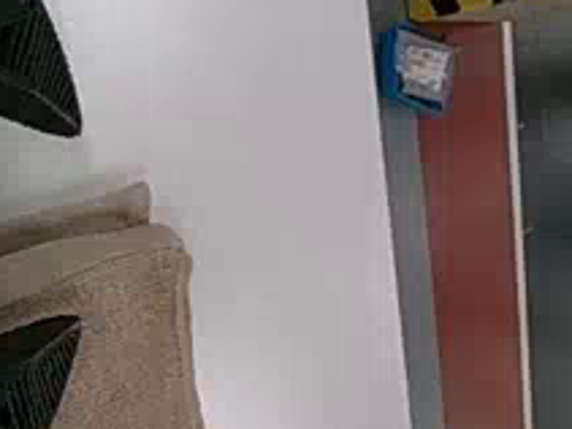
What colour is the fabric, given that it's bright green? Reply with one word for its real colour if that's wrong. Brown
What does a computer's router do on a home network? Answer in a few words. Directs traffic between devices and the internet
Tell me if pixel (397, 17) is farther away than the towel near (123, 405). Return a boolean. true
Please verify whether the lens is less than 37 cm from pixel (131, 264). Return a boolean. true
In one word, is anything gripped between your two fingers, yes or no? Unclear
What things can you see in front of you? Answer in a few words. Folded cloth, white table, blue container, reddish-brown surface
